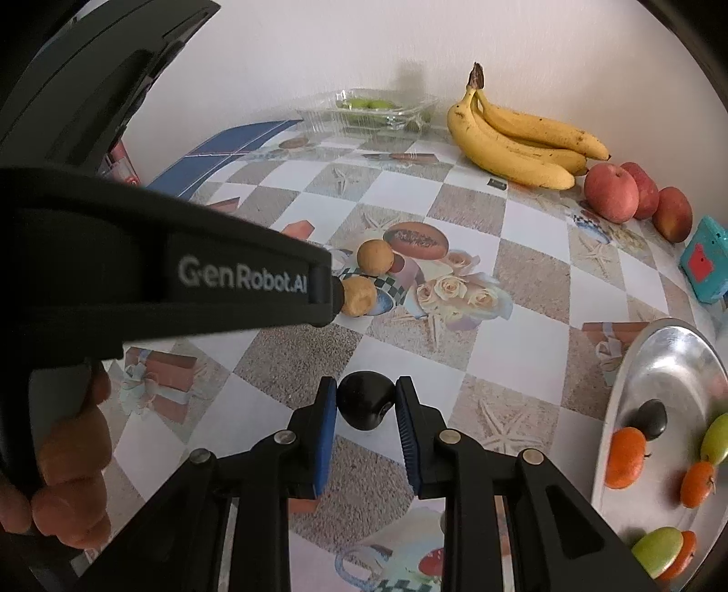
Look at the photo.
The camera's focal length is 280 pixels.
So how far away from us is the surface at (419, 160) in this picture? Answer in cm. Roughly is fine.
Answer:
29
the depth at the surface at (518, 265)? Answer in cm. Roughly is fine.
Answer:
19
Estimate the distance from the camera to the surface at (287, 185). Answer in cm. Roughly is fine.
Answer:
28
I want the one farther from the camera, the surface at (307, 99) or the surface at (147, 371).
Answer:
surface at (307, 99)
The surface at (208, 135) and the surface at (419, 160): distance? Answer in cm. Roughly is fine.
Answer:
65
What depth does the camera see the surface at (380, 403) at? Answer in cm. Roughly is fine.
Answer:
11
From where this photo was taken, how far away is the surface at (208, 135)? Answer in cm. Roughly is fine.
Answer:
57
